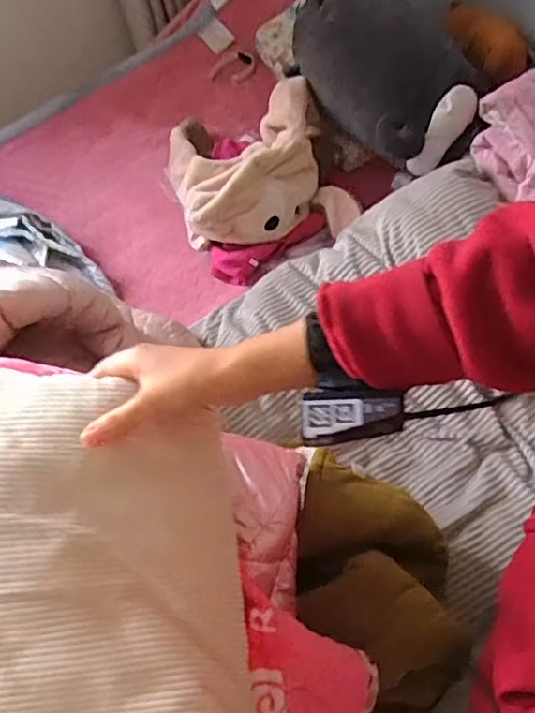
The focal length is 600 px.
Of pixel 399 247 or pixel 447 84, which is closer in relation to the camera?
pixel 399 247

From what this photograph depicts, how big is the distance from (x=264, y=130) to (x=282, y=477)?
75.0 centimetres

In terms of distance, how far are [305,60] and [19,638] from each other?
1020 millimetres

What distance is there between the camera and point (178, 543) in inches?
17.71

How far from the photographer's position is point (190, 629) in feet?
1.396

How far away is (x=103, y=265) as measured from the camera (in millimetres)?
1230

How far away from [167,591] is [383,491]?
34.2 centimetres

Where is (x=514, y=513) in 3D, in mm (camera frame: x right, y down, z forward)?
(350, 223, 802)

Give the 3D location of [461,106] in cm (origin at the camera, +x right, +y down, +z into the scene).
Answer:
(33.0, -41.4, 102.6)

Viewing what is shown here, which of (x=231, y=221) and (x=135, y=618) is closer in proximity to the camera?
(x=135, y=618)

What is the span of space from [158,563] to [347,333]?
0.217 meters

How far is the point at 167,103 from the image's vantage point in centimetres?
136.4

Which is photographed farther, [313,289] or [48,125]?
[48,125]

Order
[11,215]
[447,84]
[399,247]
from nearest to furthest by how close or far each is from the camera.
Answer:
[399,247]
[447,84]
[11,215]

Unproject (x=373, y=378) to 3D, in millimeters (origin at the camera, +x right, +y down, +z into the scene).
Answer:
(69, 15, 377)

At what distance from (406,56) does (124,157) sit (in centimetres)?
60.9

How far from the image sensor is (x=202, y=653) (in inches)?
16.59

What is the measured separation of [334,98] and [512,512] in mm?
786

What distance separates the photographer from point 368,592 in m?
0.596

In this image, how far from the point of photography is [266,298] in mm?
1022

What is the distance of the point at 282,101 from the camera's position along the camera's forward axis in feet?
3.742

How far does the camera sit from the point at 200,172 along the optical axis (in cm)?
112.0

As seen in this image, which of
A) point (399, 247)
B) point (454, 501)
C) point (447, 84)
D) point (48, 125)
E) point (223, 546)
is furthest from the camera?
point (48, 125)
